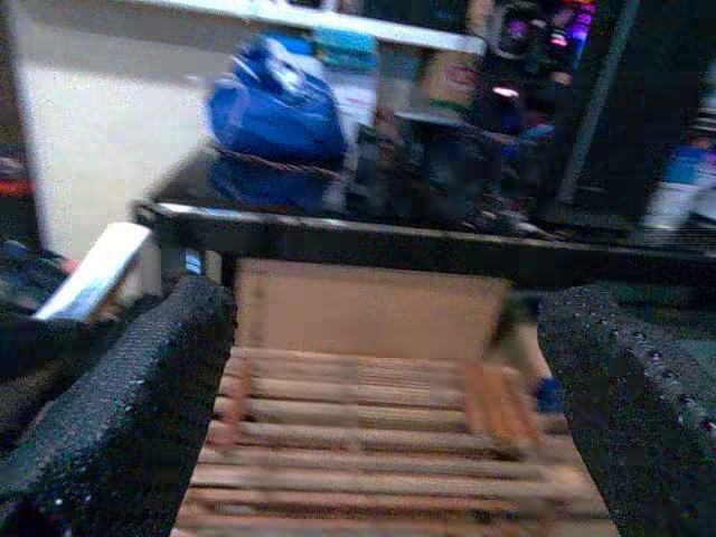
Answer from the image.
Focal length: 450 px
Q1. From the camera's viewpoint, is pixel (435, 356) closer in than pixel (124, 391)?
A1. nope

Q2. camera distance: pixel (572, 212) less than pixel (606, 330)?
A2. nope

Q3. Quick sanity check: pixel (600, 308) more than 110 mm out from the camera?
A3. nope

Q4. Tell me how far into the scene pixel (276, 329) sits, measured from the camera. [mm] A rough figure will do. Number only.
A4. 819

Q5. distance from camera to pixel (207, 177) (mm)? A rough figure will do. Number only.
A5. 838

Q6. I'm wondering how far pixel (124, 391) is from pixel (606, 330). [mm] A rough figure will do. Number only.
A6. 77

